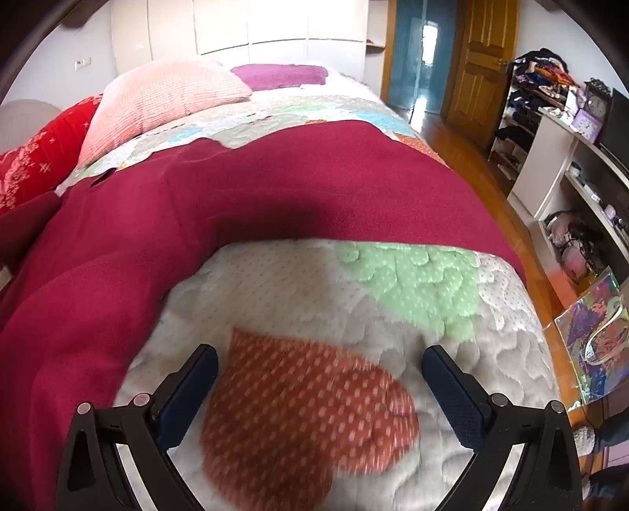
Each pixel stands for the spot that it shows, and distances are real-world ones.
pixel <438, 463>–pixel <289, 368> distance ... 3.2 inches.
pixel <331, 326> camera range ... 4.3 inches.
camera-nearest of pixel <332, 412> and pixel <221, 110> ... Pixel <332, 412>.
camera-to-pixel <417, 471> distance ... 2.8 inches.
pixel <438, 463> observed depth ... 2.9 inches.
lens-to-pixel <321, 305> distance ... 4.6 inches.
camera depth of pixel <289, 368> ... 3.9 inches.
